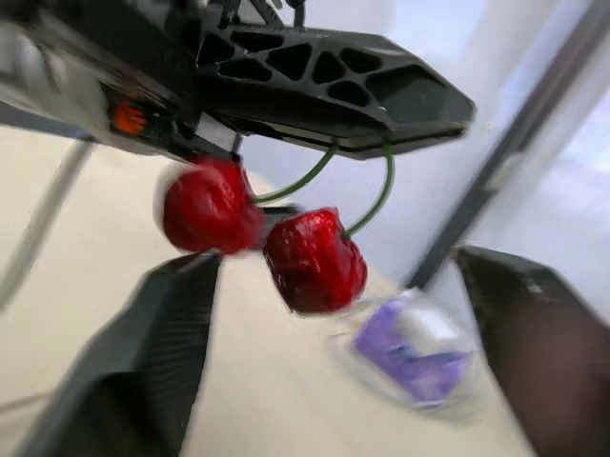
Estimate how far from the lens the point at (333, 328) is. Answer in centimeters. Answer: 46.9
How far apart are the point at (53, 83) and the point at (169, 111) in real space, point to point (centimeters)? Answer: 7.0
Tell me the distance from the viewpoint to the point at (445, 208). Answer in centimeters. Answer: 81.5
